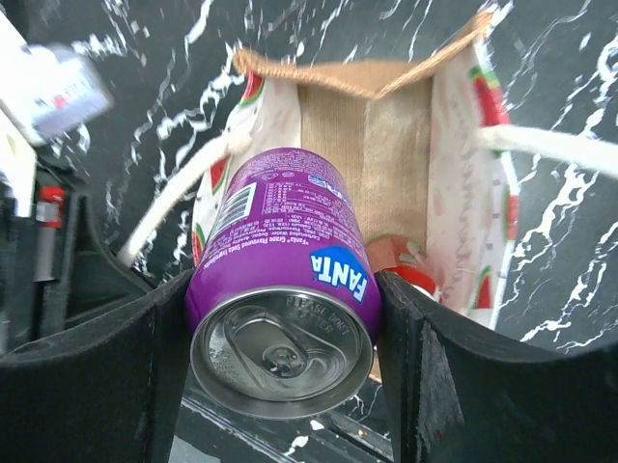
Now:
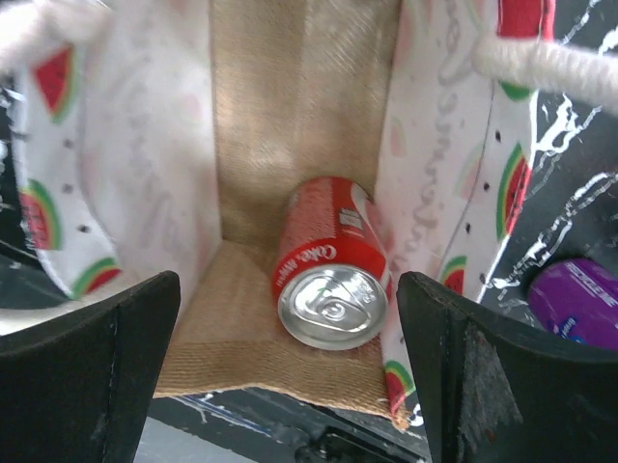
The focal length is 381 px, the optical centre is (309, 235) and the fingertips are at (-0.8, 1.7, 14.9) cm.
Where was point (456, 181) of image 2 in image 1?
[479, 219]
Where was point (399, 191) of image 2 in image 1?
[444, 241]
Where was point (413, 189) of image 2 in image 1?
[453, 236]
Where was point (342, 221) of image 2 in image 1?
[401, 259]
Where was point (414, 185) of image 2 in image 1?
[454, 233]
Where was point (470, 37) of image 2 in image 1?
[471, 128]
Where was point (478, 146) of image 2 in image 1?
[488, 192]
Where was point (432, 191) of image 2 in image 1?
[465, 232]
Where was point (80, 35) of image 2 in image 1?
[236, 151]
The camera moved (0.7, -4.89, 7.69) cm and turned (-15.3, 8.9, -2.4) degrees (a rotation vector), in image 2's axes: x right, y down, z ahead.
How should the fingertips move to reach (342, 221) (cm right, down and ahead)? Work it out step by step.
Same point in image 1: (401, 259)
Lens distortion: small
With the camera's turn undone = (401, 259) rotated by (15.3, -8.9, 2.4) degrees = (342, 159)
Shift in y = 159 - 221 = -62 px
Pixels from centre = 159 - 235 = -76 px
Depth = (focal length × move down - pixels from centre × move ahead) / shift = (381 × (-4.89) - (-76) × 7.69) / (-62) = (-1863.09 - (-584.44)) / (-62) = -1278.65 / (-62) = 20.6 cm
Right of the camera = (x - centre x) × depth / focal length = (342 - 309) × 20.6 / 381 = 1.8 cm
Down from the camera = (y - centre y) × depth / focal length = (221 - 235) × 20.6 / 381 = -0.8 cm
From the fingertips = (right, down, depth) - fingertips = (1.8, -0.8, 20.6) - (-0.8, 1.7, 14.9) = (2.6, -2.5, 5.7) cm
Would closing now pinch that exact spot? no
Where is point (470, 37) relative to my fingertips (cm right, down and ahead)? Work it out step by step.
Same point in image 1: (471, 128)
Lens distortion: small
With the camera's turn undone = (471, 128) rotated by (15.3, -8.9, 2.4) degrees = (426, 23)
Shift in x = 426 - 470 = -44 px
Pixels from centre = 426 - 309 = 117 px
Depth = (focal length × move right - pixels from centre × move ahead) / shift = (381 × 0.7 - 117 × 7.69) / (-44) = (266.7 - 899.73) / (-44) = -633.03 / (-44) = 14.4 cm
Right of the camera ≈ 6.2 cm
Down from the camera ≈ -7.6 cm
From the fingertips = (right, down, depth) - fingertips = (6.2, -7.6, 14.4) - (-0.8, 1.7, 14.9) = (7.0, -9.3, -0.5) cm
Would closing now pinch that exact spot? no
